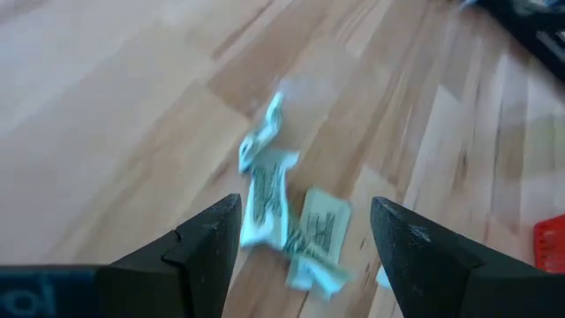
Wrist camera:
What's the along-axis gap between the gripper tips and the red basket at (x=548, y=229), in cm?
13.1
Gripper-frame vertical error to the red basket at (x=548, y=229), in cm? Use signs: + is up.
-9.4
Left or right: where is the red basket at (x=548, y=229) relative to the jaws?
right
